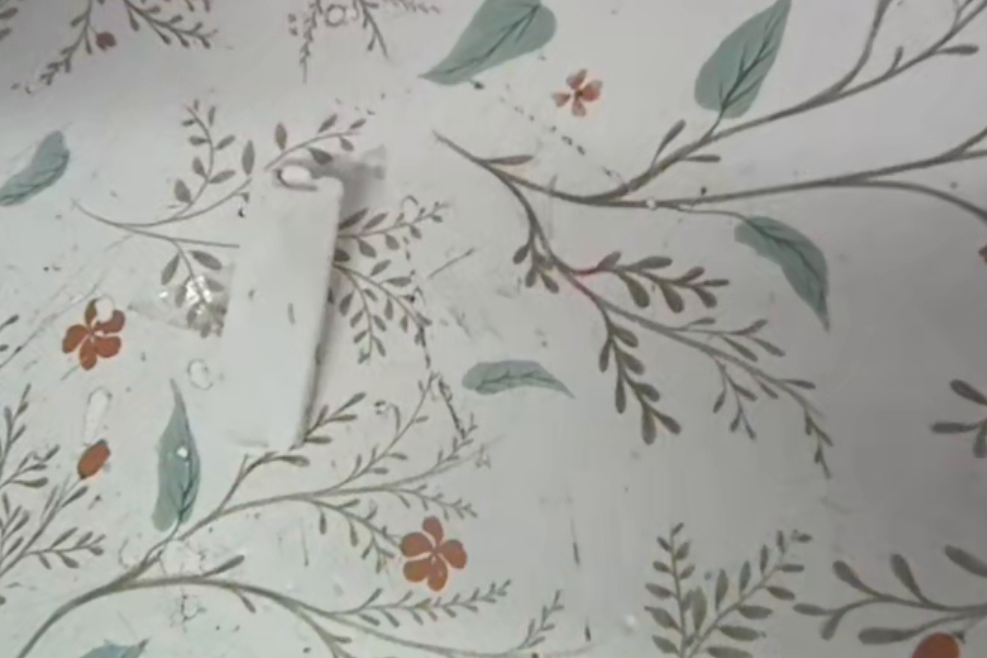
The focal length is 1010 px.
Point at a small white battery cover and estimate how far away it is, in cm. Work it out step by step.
Location: (262, 392)
Endpoints: (249, 446), (305, 171)
Size in the image = √((305 - 249)² + (446 - 171)²) = 281 px
True size ≈ 6.3 cm
Depth = focal length × true size / size in the image = 1010 × 6.3 / 281 = 22.6 cm
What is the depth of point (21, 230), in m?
0.266
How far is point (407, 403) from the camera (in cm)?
22.7
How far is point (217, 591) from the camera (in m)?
0.227
